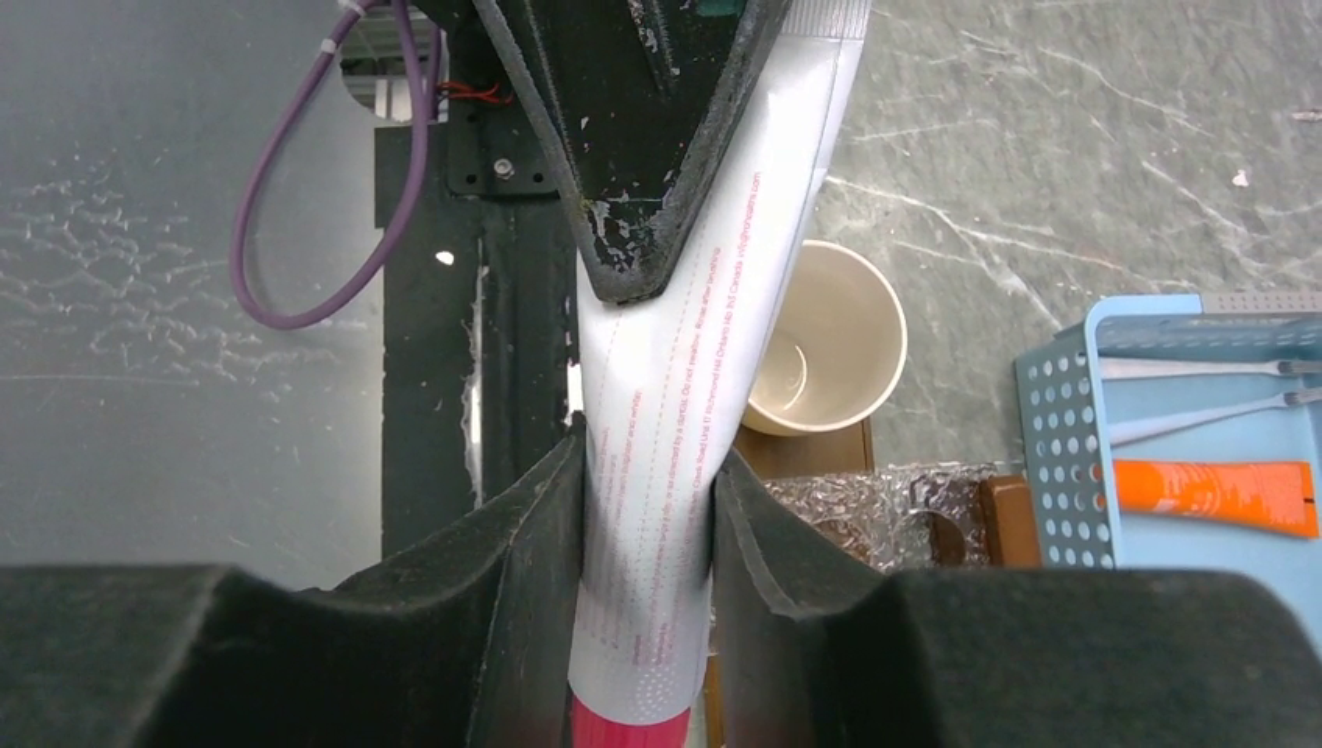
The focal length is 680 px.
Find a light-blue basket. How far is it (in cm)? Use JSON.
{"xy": [1213, 326], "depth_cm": 37.0}
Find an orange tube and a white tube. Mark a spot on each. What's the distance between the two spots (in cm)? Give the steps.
Orange tube: pixel (1255, 494), depth ≈ 39.3 cm
White tube: pixel (672, 349), depth ≈ 11.8 cm
Gap in the image plane ≈ 35.0 cm
Depth gap = 39.3 − 11.8 = 27.5 cm
Straight-line distance = √(gap in the image plane² + depth gap²) = √(35.0² + 27.5²) = 44.5 cm
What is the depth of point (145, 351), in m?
0.387
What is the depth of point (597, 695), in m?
0.135
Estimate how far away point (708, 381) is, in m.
0.117
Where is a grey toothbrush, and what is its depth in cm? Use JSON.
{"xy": [1140, 429], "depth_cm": 40.7}
